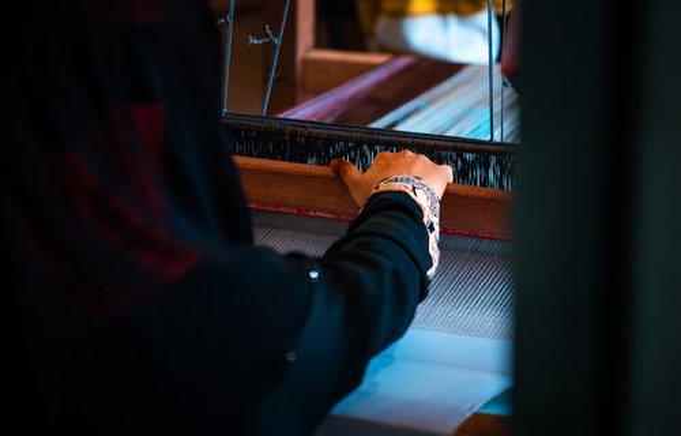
Input: The white bracelet located at (425, 206) — depth?
(A) 3.01 m
(B) 1.51 m
Output: (B) 1.51 m
